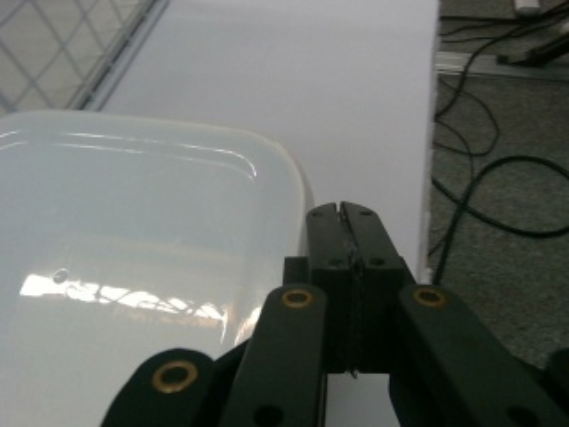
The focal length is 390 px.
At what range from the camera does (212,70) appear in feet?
0.790

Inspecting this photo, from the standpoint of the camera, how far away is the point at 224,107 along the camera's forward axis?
22.3 cm

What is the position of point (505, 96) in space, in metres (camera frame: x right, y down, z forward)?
(0.407, -0.214, 0.685)

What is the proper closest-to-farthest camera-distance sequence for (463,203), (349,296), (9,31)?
(349,296)
(9,31)
(463,203)

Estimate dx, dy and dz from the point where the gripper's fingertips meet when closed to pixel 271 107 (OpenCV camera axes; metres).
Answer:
(-0.022, -0.067, 0.110)

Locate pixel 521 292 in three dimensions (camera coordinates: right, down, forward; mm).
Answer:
(321, 107, 504)

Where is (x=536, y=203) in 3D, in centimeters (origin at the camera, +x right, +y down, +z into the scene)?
(38.7, -1.5, 57.0)

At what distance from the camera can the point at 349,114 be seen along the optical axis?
216mm

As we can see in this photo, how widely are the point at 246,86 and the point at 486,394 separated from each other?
0.215 m

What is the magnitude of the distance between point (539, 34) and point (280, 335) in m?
0.961

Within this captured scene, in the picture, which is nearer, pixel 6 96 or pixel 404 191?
pixel 404 191

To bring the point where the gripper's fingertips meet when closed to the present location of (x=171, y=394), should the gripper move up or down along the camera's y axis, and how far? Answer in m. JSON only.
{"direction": "down", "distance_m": 0.018}

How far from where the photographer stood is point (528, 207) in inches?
22.40

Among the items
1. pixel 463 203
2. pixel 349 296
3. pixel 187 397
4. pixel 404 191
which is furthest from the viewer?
pixel 463 203

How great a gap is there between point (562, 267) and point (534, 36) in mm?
521

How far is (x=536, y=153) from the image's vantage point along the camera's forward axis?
616 mm

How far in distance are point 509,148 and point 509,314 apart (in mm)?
288

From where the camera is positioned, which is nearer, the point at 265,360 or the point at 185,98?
the point at 265,360

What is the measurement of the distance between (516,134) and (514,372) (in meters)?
0.712

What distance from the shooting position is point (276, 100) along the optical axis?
0.737 ft

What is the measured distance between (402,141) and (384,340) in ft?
0.487

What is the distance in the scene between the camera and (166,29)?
26.8cm

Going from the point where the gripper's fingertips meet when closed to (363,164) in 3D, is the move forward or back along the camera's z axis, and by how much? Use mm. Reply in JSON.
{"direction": "forward", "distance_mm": 83}

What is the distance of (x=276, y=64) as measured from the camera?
240 mm

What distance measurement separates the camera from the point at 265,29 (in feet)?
0.852

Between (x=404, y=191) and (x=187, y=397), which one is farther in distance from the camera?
(x=404, y=191)

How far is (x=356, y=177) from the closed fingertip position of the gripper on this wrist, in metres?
0.086
